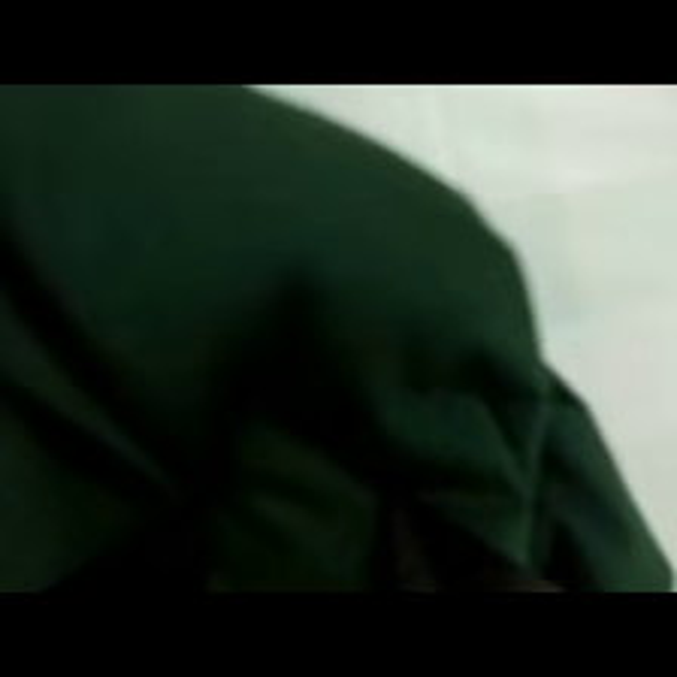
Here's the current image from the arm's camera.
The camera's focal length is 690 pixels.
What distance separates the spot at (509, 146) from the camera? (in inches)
8.8 in

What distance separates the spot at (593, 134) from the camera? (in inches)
8.9 in

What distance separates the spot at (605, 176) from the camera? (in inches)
8.9 in

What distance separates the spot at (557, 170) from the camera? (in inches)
8.9 in

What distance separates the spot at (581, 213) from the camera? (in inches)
8.9 in

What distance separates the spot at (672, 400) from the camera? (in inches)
9.0 in

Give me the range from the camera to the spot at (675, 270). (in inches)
9.0 in

